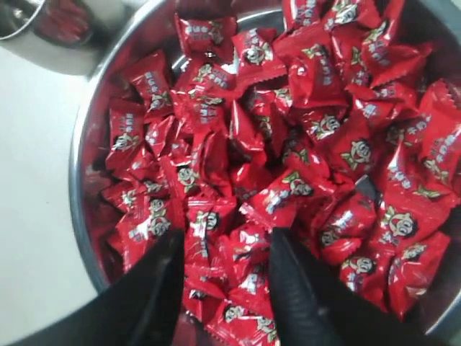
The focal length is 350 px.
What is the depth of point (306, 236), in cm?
18.6
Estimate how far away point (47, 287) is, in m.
0.27
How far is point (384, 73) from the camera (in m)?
0.18
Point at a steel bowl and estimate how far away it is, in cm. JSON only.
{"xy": [433, 21], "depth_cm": 16.3}
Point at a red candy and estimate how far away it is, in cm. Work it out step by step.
Location: (202, 37)
Edge pixels: (179, 36), (231, 39)
Size in pixels = √((231 - 179)² + (39 - 36)²) = 52 px
Actual size ≈ 3.3 cm
Depth = focal length × actual size / size in pixels = 350 × 3.3 / 52 = 22.2 cm
